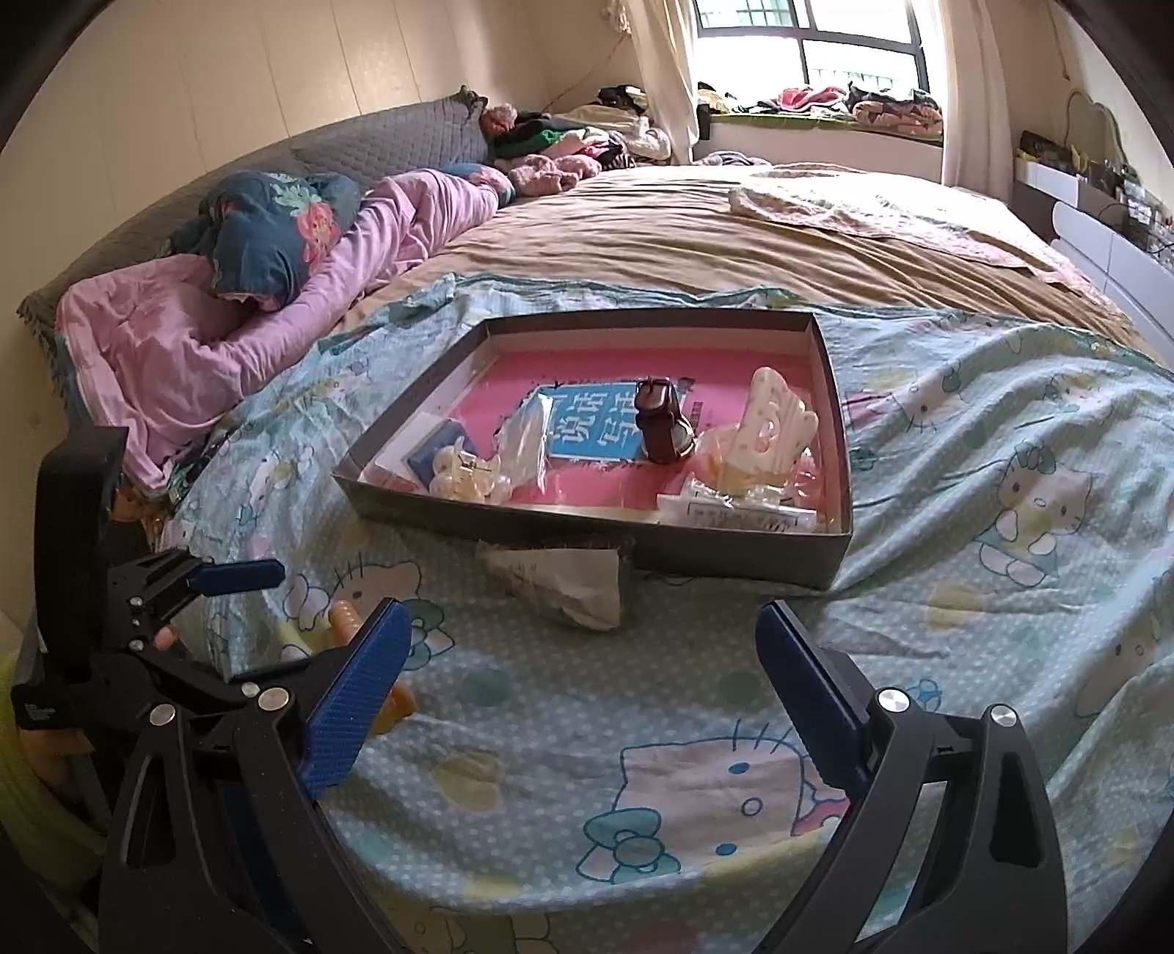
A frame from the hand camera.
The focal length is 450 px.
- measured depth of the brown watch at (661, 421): 206 mm.
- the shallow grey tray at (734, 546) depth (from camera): 181 mm.
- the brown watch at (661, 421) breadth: 23 mm.
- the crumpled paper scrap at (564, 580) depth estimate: 194 mm.
